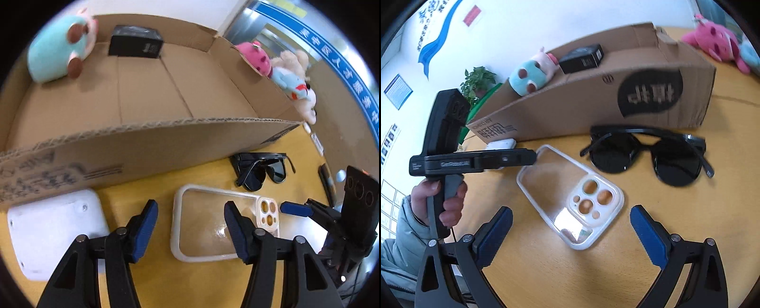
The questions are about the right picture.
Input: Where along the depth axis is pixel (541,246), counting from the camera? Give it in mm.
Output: Close to 144 mm.
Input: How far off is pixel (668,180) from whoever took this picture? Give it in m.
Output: Roughly 0.12 m from the viewpoint.
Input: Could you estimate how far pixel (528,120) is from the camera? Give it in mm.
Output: Looks like 198 mm.
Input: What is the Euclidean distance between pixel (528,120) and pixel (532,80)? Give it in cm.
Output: Looks like 19 cm.
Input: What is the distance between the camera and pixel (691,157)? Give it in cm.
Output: Somewhere near 11 cm.
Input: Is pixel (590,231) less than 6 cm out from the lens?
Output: No
